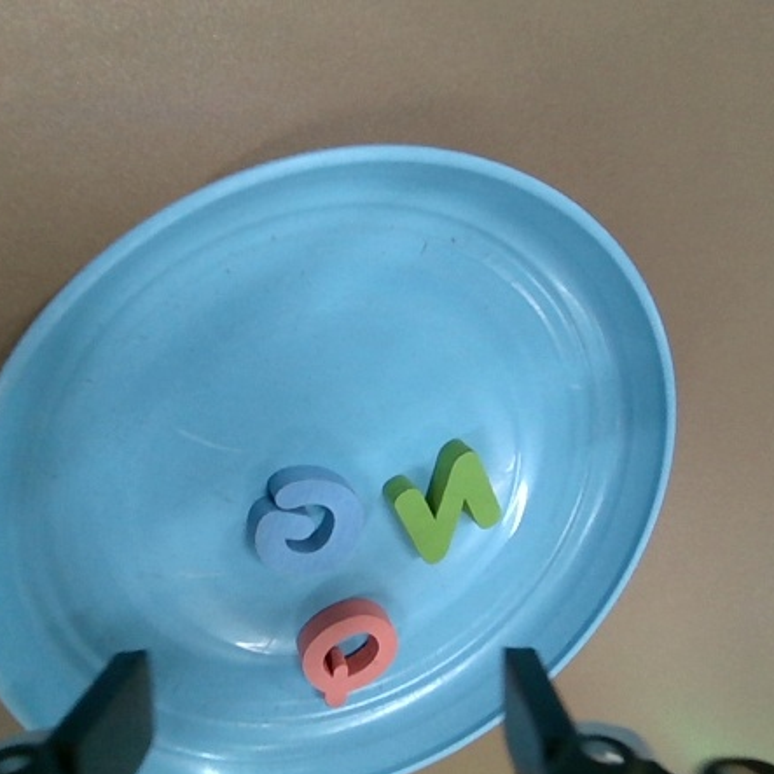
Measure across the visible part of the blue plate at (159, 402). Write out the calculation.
Real size ~ 18.7 cm
Edges: (21, 722), (605, 233)
Size in the image = sqrt((605 - 21)**2 + (722 - 233)**2) = 762 px
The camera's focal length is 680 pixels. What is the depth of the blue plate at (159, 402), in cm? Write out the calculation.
Depth = focal length * real size / size in the image = 680 * 18.7 / 762 = 16.7 cm
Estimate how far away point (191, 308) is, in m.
0.160
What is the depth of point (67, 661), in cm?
17.6
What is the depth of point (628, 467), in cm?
21.3
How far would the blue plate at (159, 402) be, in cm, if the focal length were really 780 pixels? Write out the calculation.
Depth = focal length * real size / size in the image = 780 * 18.7 / 762 = 19.1 cm
